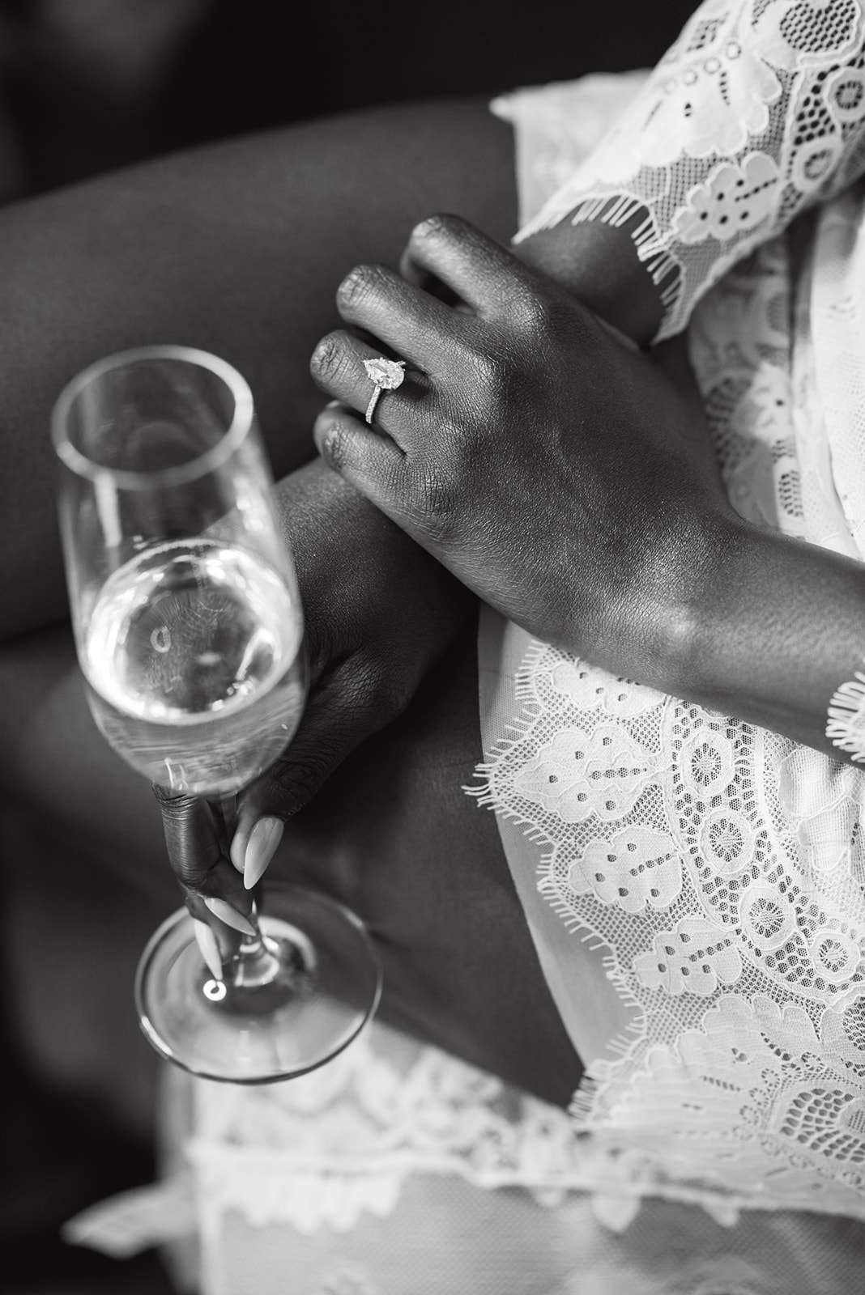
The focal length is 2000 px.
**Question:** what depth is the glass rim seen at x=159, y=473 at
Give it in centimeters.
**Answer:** 47.4

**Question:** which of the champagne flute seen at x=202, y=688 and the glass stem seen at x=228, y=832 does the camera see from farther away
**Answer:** glass stem

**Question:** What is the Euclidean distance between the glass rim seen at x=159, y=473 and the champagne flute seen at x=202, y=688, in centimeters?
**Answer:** 5.3

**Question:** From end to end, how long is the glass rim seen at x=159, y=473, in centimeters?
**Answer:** 4.6

